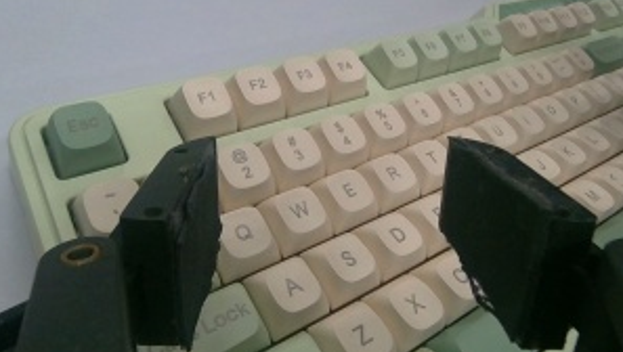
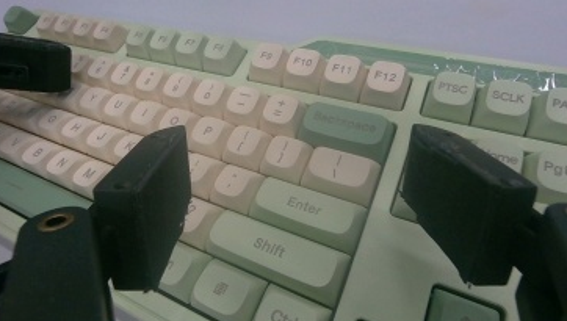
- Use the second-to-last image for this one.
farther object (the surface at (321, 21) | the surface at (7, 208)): the surface at (321, 21)
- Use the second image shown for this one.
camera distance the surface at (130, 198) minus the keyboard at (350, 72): -3.2 inches
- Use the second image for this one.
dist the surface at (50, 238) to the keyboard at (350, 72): 4.9 inches
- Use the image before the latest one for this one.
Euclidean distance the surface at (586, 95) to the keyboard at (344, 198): 5.8 inches
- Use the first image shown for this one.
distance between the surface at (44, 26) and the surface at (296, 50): 4.7 inches
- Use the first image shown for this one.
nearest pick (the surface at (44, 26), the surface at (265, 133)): the surface at (265, 133)
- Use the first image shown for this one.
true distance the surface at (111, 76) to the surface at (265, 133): 3.4 inches
